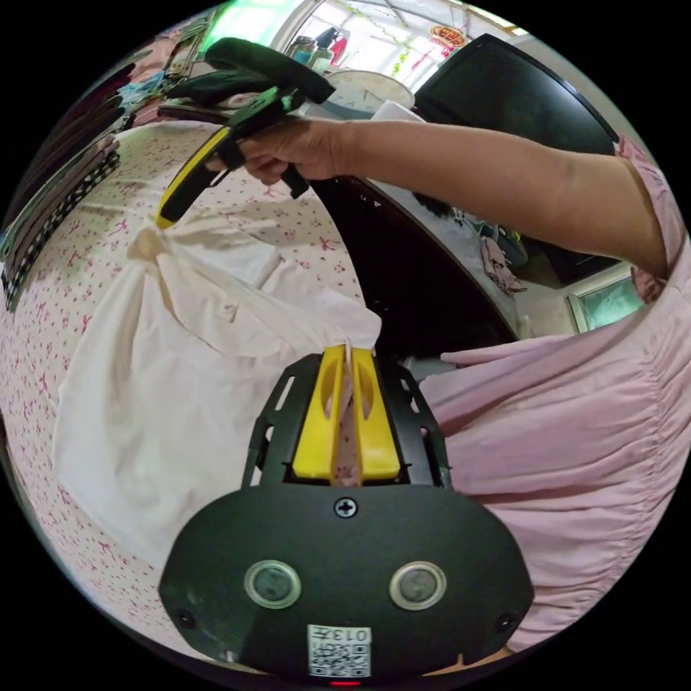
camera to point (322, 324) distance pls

around 27.1 centimetres

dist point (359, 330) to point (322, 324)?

around 6.1 centimetres

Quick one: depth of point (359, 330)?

around 30.1 centimetres

